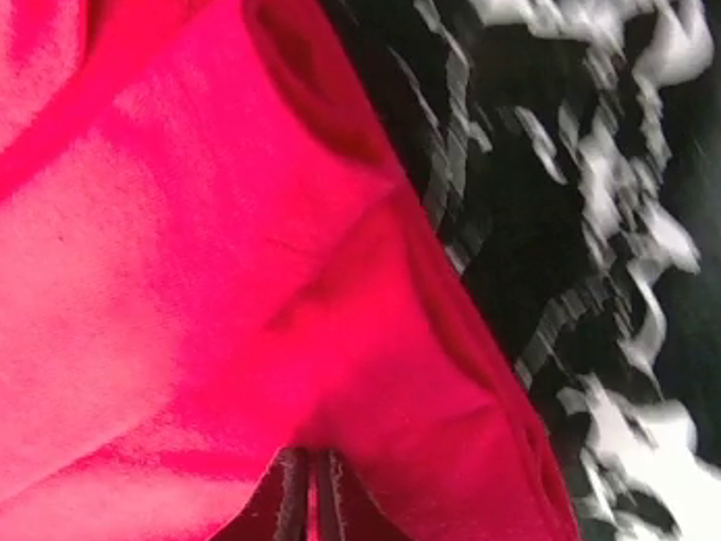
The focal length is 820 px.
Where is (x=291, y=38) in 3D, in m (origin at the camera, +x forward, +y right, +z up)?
(0.120, -0.010, 0.033)

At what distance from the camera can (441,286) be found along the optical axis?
4.97 inches

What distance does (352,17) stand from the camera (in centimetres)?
12.3

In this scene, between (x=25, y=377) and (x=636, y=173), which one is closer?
(x=636, y=173)

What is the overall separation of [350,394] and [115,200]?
49 mm

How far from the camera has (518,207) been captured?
0.421 ft

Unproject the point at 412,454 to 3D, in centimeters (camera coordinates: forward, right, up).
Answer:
(13.3, 0.9, -3.1)

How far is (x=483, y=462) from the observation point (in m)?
0.132

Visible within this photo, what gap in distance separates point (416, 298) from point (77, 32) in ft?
0.214

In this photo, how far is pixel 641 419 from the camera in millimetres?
136

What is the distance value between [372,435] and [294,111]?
0.053m

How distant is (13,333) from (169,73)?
0.186 ft

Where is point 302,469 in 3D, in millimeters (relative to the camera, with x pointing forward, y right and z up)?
(131, -10, -33)

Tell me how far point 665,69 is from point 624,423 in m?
0.056

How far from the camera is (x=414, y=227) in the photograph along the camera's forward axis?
0.125 meters

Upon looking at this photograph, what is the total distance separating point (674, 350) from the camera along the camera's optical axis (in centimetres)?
13.1

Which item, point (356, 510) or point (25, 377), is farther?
point (25, 377)

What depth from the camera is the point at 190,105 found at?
121 mm

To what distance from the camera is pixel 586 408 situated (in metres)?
0.137

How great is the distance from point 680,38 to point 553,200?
2.7cm
